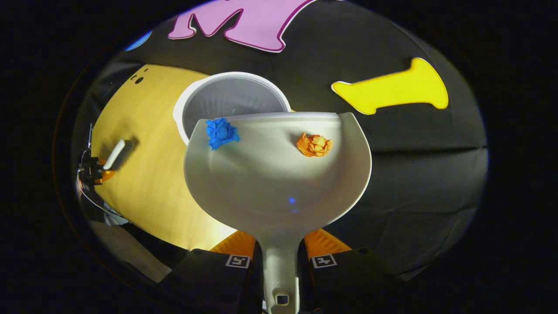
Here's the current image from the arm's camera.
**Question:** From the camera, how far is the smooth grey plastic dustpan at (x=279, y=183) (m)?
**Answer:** 0.16 metres.

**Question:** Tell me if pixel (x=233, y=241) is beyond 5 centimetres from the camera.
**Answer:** Yes.

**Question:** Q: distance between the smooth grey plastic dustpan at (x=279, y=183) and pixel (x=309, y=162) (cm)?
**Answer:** 5 centimetres.

